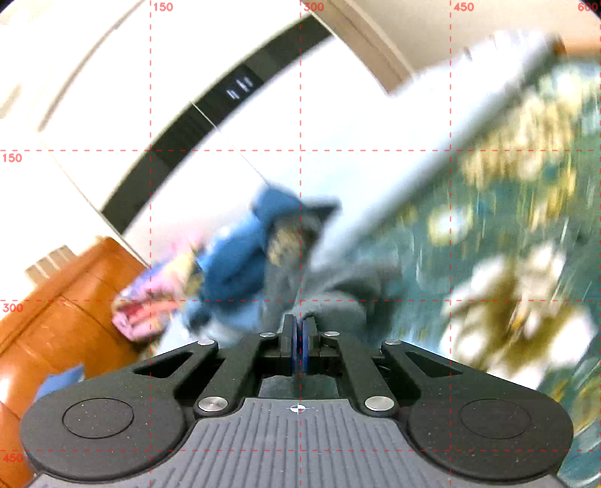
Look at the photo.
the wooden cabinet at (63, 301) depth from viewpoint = 0.96 metres
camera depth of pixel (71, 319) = 0.93 metres
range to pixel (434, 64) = 2.20 metres
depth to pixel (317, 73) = 1.57 metres
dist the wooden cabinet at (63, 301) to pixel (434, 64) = 3.60 metres
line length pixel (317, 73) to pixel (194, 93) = 0.82 metres
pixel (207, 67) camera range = 1.48 metres
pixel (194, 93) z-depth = 1.54 metres
